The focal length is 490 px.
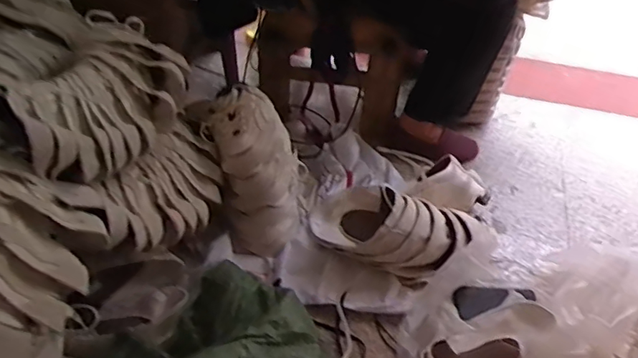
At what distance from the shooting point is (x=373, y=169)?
1.176 m

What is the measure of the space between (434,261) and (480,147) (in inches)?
17.91

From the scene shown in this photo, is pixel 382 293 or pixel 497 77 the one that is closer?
pixel 382 293

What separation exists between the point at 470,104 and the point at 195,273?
2.555ft

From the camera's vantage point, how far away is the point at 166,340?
792 millimetres

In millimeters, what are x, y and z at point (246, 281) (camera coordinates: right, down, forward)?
(-130, 185, 896)

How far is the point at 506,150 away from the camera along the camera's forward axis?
1288 millimetres

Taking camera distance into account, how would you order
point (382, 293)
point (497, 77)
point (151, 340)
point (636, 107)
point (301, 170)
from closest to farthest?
point (151, 340) → point (382, 293) → point (301, 170) → point (497, 77) → point (636, 107)

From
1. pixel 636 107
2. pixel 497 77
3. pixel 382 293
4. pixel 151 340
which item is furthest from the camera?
pixel 636 107

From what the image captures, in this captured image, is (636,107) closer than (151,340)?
No

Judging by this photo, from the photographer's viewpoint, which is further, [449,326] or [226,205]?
[226,205]

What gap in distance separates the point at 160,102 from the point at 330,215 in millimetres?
424

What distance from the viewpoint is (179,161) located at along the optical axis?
915mm

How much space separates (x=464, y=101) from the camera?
1.227 metres

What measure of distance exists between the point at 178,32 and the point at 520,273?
95.7 centimetres

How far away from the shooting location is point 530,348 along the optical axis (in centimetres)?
82.9

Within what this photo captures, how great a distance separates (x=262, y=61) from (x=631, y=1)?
1751 mm

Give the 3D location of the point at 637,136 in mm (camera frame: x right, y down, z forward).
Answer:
(868, -116, 1348)

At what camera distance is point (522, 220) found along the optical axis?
1131mm

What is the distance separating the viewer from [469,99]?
4.027 feet

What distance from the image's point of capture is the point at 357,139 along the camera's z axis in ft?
3.906

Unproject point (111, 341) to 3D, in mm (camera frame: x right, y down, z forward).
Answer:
(-301, 235, 716)

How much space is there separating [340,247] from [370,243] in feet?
0.254
